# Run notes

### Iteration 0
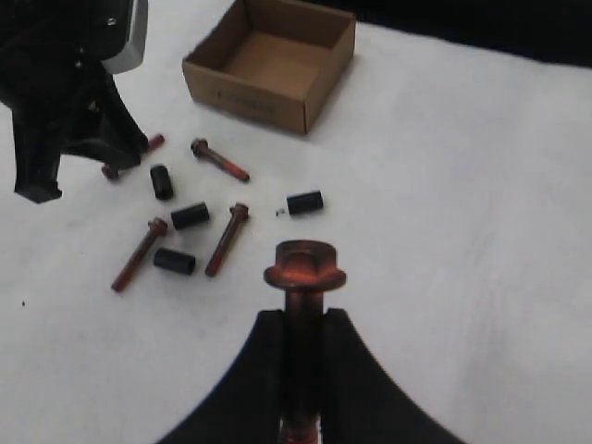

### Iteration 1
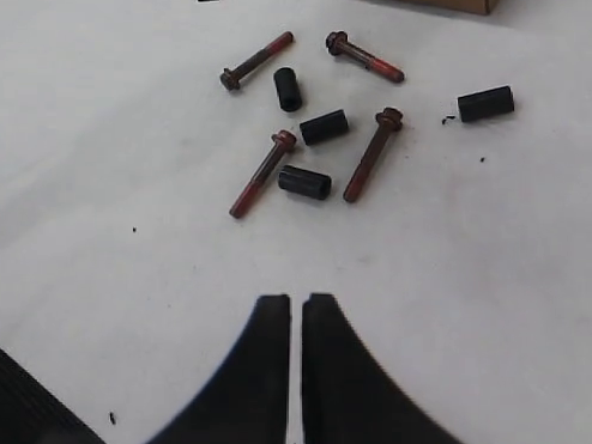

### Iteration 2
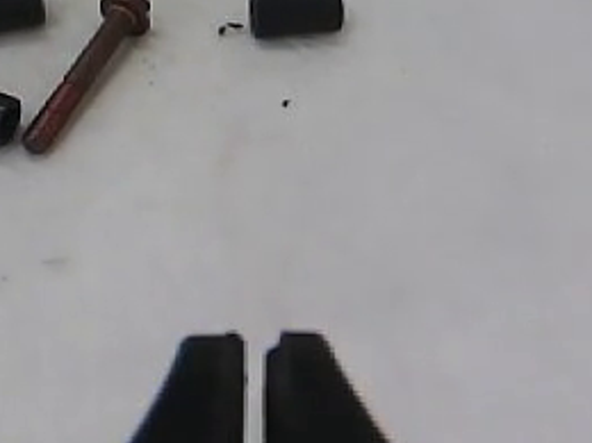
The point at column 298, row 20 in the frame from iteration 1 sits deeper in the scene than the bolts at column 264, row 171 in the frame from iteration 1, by 0.08 m.
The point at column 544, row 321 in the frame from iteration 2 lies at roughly 0.37 m from the camera.
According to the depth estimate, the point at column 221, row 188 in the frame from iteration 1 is 0.44 m from the camera.
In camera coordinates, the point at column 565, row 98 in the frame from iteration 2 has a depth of 0.42 m.
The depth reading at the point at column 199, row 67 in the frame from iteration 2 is 0.41 m.
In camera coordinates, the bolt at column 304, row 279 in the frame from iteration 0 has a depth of 0.10 m.
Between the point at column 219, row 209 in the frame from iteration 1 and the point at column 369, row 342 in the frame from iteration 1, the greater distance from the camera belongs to the point at column 219, row 209 in the frame from iteration 1.
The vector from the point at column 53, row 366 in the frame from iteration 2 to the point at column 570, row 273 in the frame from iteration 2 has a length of 0.17 m.
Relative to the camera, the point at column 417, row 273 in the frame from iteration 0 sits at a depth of 0.41 m.
